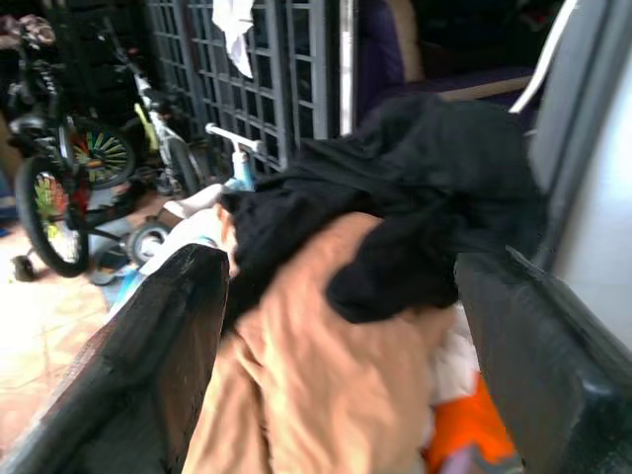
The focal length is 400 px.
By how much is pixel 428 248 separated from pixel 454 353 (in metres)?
0.12

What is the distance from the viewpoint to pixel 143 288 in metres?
0.07

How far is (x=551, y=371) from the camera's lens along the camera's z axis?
0.07 metres

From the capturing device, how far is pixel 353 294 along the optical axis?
29.8cm

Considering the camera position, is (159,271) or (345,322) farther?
(345,322)

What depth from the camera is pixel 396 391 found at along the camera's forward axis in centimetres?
28.9

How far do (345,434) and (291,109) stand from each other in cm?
116.3

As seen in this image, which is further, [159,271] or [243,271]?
[243,271]

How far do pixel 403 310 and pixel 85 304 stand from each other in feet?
4.24

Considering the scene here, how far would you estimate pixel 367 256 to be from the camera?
31.0 cm

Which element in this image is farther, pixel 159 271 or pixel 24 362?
pixel 24 362

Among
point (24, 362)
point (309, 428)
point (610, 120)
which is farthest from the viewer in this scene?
point (24, 362)

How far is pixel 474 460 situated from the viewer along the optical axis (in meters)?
0.32

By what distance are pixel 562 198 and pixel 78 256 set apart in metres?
1.45

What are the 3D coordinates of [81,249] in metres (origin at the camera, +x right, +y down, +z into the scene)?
(-0.834, 0.062, 1.438)

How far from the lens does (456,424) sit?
344mm

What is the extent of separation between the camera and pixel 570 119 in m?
0.64

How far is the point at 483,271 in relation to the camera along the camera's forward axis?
3.48 inches

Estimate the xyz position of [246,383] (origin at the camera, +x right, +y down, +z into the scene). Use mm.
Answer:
(-48, 103, 276)

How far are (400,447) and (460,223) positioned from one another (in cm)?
17.4

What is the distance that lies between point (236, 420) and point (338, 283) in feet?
0.38

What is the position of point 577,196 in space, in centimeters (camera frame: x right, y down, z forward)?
(45.9, -6.3, 72.0)

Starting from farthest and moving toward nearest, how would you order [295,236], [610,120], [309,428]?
[610,120], [295,236], [309,428]
